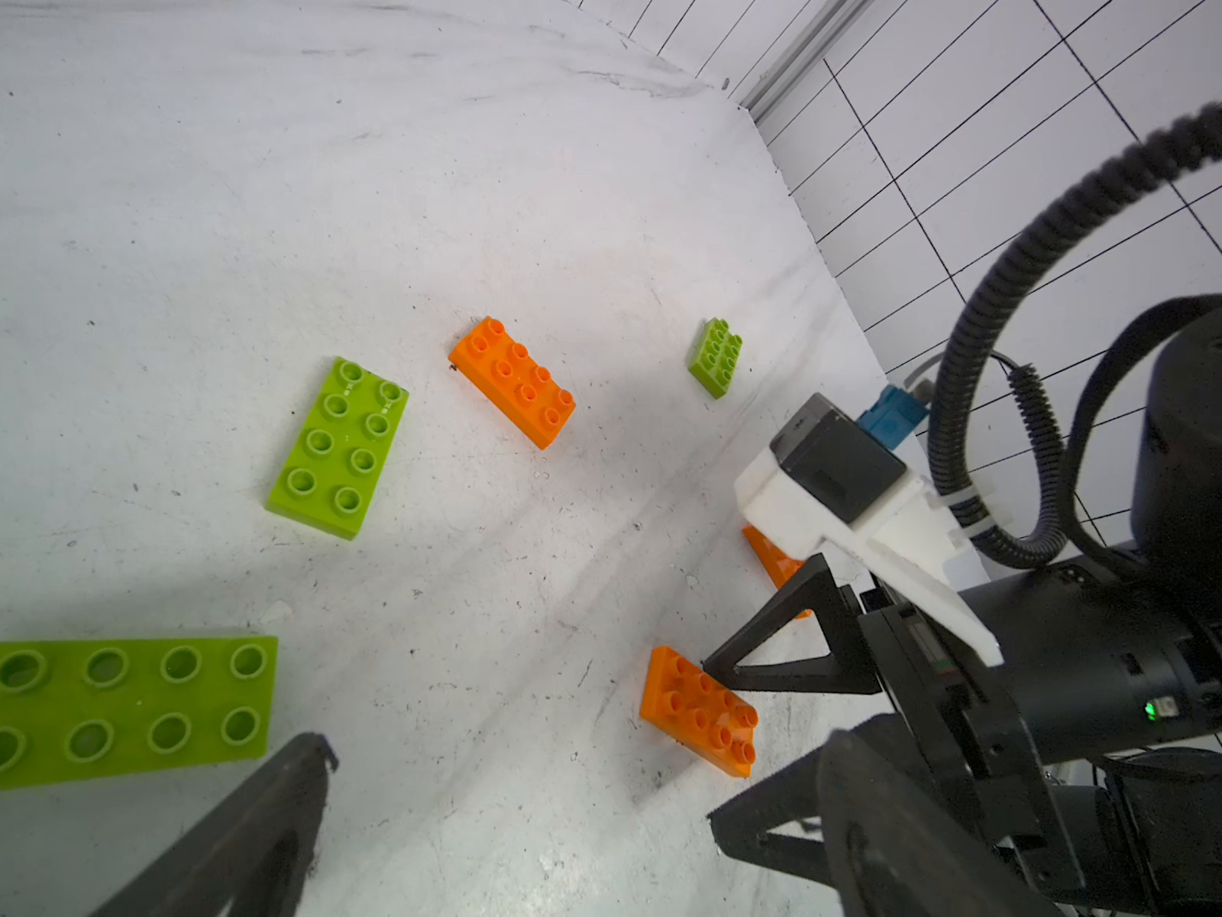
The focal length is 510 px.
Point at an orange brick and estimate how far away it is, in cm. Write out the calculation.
Pixel: (692, 708)
Opposite edges: (682, 743), (720, 685)
Size in the image = √((720 − 682)² + (743 − 685)²) = 69 px
Real size ≈ 3.3 cm
Distance = focal length × real size / size in the image = 510 × 3.3 / 69 = 24.4 cm
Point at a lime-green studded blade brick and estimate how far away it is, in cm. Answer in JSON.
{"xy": [712, 367], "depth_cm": 36.9}
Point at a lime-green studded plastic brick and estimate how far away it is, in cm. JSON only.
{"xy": [81, 708], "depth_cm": 12.9}
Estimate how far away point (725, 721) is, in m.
0.243
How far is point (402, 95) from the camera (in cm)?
30.4
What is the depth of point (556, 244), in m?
0.336
